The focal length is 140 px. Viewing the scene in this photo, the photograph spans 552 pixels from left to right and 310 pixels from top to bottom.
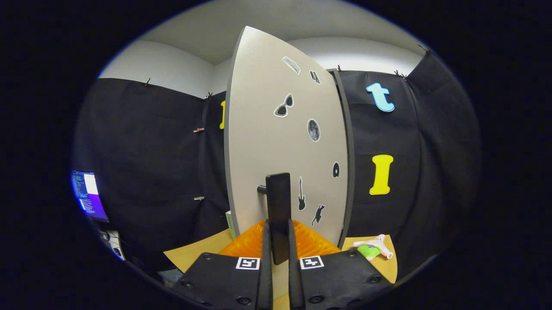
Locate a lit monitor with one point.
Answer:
[88, 194]

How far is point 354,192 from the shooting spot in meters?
0.81

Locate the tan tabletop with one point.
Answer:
(194, 254)

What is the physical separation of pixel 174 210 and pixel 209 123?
914mm

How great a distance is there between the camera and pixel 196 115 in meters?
1.10

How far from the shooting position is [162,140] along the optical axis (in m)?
0.79

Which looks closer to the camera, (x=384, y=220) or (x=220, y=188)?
(x=384, y=220)

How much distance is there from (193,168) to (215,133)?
0.40 m

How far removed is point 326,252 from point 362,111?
3.242 feet

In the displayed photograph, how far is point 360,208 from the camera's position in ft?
2.60

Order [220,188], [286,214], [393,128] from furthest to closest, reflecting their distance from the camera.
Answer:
[220,188]
[393,128]
[286,214]

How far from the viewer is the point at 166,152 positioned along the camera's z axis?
82.6 centimetres

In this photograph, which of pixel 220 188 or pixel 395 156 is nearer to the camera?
pixel 395 156

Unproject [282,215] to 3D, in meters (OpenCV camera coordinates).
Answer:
(0.004, 0.066, 0.137)

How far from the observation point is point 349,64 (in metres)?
0.78

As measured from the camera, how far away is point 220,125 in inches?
42.58

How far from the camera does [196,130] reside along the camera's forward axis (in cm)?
110.8

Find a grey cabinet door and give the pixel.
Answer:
(276,142)

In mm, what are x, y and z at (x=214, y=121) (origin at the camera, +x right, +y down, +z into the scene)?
(-572, -398, 1107)

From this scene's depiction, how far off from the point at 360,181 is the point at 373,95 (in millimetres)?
705
